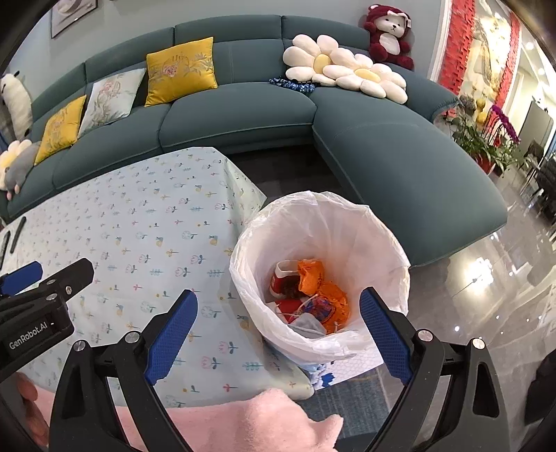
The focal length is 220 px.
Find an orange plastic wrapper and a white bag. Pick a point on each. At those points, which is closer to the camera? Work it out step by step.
Orange plastic wrapper: at (311, 269), depth ≈ 42.7 cm
White bag: at (360, 253), depth ≈ 38.8 cm
Compare the depths: 38.8 < 42.7
Closer: white bag
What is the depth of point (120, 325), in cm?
23.0
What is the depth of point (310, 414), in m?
0.484
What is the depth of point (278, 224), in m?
0.353
